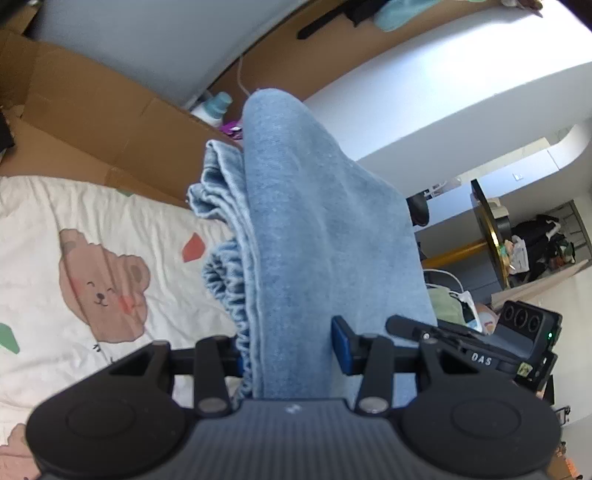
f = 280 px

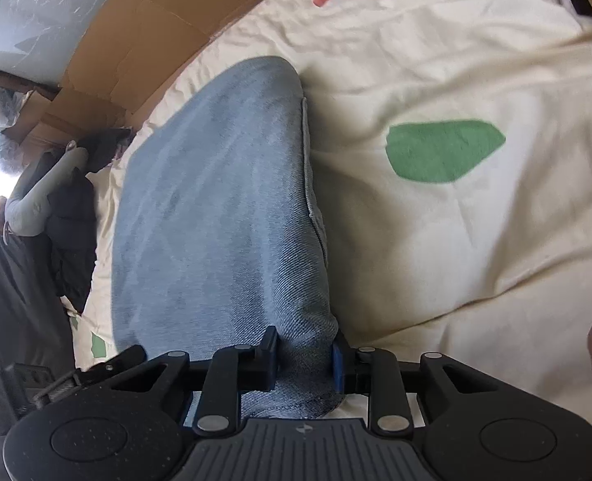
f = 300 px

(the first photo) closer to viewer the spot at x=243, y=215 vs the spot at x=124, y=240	spot at x=243, y=215
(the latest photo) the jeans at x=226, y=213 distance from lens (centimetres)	17.3
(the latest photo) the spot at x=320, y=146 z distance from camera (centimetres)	22.3
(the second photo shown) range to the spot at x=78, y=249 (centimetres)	47.5
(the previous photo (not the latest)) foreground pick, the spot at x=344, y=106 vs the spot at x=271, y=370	spot at x=271, y=370
